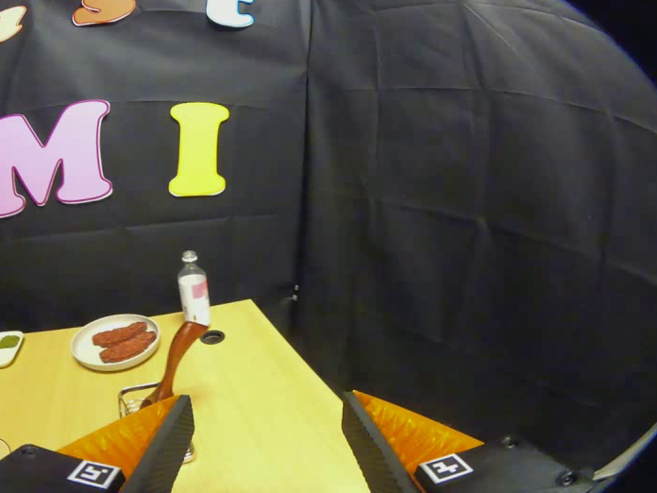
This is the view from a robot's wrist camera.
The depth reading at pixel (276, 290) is 104 centimeters.
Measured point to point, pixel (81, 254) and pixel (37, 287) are 17 centimeters apart.
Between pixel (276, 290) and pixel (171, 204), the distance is 50 centimeters.
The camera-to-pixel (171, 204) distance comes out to 72 centimeters.
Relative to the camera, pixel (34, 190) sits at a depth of 46 centimeters.
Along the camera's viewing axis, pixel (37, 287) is 50 centimeters out.
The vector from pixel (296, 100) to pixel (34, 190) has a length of 85 centimeters.
